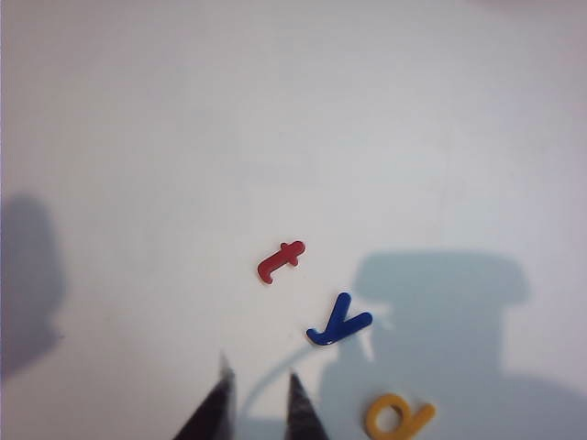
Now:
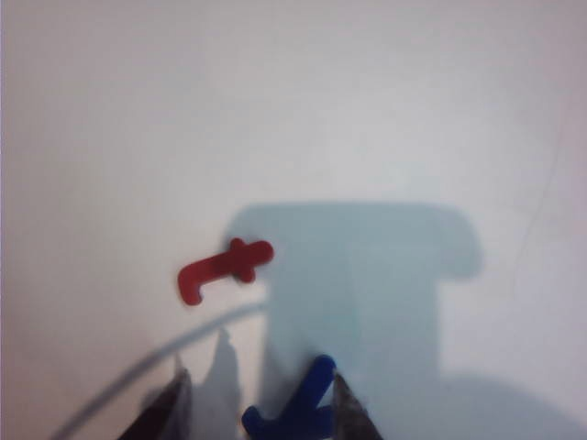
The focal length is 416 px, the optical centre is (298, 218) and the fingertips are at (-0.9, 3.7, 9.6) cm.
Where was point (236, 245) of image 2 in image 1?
[283, 246]
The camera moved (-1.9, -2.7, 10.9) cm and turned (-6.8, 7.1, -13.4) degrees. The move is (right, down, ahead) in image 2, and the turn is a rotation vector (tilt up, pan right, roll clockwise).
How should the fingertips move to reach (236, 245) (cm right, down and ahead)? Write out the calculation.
Same point in image 1: (283, 246)
Lens distortion: small
Corrected for the turn = (283, 246) rotated by (6.8, -7.1, 13.4) degrees = (231, 187)
Shift in y = 187 − 245 = -58 px
Pixels from centre = 187 − 218 = -31 px
Depth = (focal length × move down − pixels from centre × move ahead) ÷ shift = (416 × (-2.7) − (-31) × 10.9) ÷ (-58) = (-1123.2 − (-337.9)) ÷ (-58) = -785.3 ÷ (-58) = 13.5 cm
Right of the camera = (x − centre x) × depth ÷ focal length = (236 − 298) × 13.5 ÷ 416 = -2.0 cm
Down from the camera = (y − centre y) × depth ÷ focal length = (245 − 218) × 13.5 ÷ 416 = 0.9 cm
Offset = (right, down, depth) − fingertips = (-2.0, 0.9, 13.5) − (-0.9, 3.7, 9.6) = (-1.1, -2.8, 3.9) cm
Between the fingers? no
